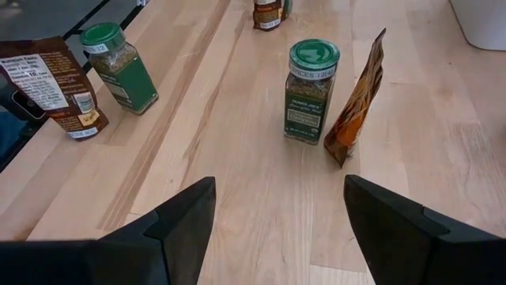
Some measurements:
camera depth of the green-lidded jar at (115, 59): 28.4 cm
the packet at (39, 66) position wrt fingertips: left by 23.8 cm, up by 3.8 cm, forward by 18.3 cm
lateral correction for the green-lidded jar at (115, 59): left by 16.7 cm
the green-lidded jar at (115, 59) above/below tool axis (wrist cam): up by 4.4 cm
